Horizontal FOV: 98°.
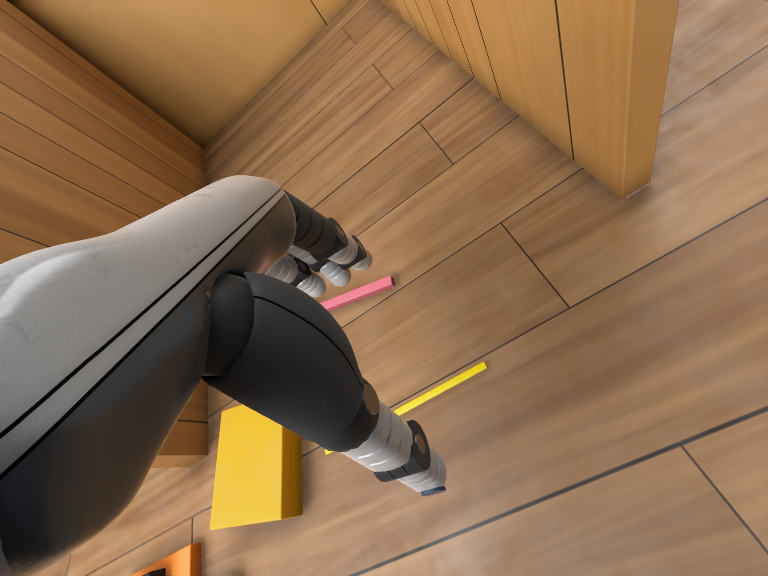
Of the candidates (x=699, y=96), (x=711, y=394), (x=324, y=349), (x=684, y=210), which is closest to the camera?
(x=324, y=349)

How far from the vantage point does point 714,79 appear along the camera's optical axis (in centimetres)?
33.9

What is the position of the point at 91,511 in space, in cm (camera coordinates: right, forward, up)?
(-5.7, 6.5, -4.3)

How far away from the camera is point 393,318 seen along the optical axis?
1.409 feet

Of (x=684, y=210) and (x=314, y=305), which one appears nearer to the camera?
(x=314, y=305)

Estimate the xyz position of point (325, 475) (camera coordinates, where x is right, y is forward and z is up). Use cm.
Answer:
(-6.9, 39.4, -22.0)

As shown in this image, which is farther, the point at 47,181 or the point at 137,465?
the point at 47,181

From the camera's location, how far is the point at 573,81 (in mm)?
290

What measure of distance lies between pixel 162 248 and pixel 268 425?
1.287ft

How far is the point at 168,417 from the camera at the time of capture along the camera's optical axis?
8.0 centimetres

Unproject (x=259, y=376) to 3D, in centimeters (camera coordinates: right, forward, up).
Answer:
(-3.7, 10.0, -2.6)

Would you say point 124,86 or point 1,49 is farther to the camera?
point 124,86

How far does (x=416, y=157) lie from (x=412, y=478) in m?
0.466

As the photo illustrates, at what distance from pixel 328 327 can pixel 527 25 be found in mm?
345

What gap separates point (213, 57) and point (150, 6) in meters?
0.147

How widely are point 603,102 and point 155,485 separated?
2.534ft

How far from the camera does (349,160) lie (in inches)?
24.17

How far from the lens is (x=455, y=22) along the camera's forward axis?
0.452 metres

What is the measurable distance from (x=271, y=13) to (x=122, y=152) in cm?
50.8

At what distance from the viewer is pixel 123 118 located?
788 millimetres

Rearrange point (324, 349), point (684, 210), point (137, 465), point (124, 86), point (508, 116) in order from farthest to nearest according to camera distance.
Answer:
point (124, 86) → point (508, 116) → point (684, 210) → point (324, 349) → point (137, 465)

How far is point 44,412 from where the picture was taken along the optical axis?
5.7 centimetres

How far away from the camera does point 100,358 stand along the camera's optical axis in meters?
0.066
